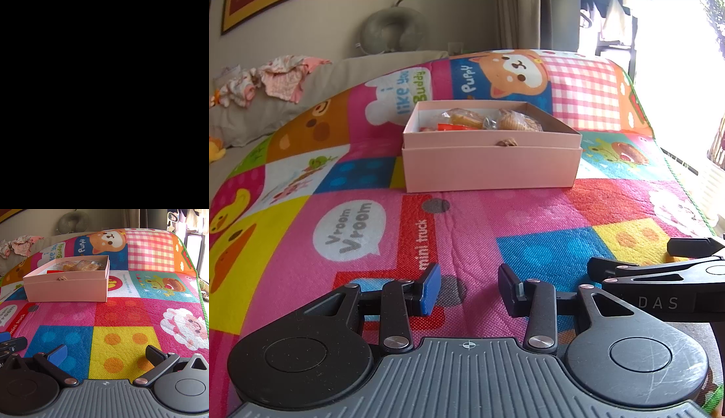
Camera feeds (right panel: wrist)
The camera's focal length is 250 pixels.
Seen from the camera, pixel [364, 153] lies further off than the printed play mat at [533, 218] by about 13.1 cm.
Between pixel [494, 144] and pixel [564, 241], the one more in the foreground is pixel [564, 241].
Between pixel [659, 99] and the printed play mat at [533, 218], the distance is 220.6 cm.
The image puts pixel [659, 99] at a depth of 144.7 cm.
Seen from the camera, pixel [625, 135] lies at a depth of 46.1 cm.
The distance separating pixel [341, 75] and pixel [364, 153] is roughly 80.2 cm.
